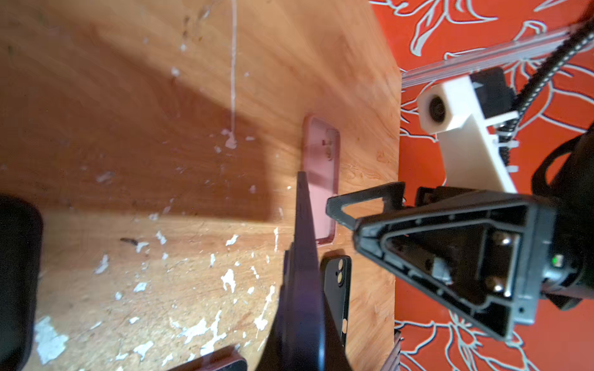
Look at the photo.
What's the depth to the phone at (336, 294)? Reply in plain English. The distance between the lens and the phone at (336, 294) is 31.3 centimetres.
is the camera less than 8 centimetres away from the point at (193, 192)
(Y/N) N.
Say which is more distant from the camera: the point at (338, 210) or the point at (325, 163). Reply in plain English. Seen from the camera, of the point at (338, 210) and the point at (325, 163) the further one is the point at (325, 163).
